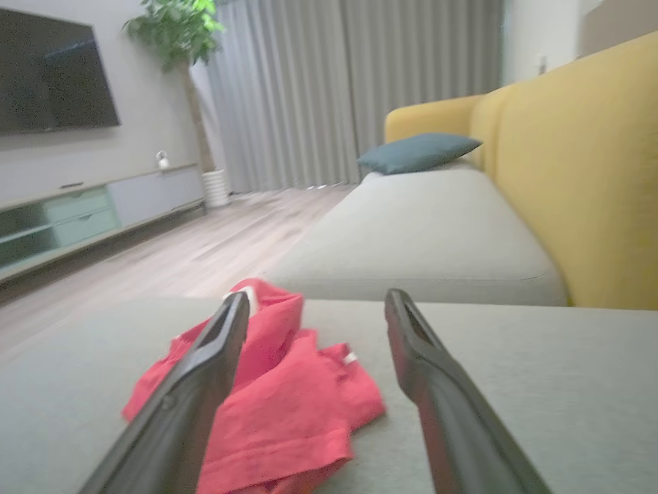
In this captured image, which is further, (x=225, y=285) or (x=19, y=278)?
(x=19, y=278)

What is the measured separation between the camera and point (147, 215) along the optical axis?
2.56 m

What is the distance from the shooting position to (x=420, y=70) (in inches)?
133.87

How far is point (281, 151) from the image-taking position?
13.191ft

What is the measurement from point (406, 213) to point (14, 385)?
810mm

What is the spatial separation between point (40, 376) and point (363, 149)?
3.68 metres

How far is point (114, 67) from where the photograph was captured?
2.75 meters

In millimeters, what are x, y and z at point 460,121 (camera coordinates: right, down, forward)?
(958, -913, 2573)

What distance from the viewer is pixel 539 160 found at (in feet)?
2.65

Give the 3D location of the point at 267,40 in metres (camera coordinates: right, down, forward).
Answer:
(-0.652, -2.179, 3.680)

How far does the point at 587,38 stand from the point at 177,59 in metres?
3.20

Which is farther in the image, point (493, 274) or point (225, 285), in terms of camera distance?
point (225, 285)

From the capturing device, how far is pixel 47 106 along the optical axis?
7.086ft

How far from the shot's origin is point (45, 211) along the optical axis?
1870 millimetres

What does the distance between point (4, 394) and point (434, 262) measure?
2.110ft

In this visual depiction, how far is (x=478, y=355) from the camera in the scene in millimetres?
309

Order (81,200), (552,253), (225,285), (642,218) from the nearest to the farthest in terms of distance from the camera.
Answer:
(642,218), (552,253), (225,285), (81,200)

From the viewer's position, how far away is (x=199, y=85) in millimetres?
3763

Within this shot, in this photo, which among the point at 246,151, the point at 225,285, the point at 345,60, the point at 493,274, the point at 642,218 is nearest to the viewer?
the point at 642,218

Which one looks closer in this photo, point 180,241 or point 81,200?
point 81,200

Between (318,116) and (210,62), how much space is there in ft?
4.67

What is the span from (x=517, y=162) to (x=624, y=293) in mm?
661

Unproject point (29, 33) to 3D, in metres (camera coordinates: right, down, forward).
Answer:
(-1.901, -1.362, 2.064)
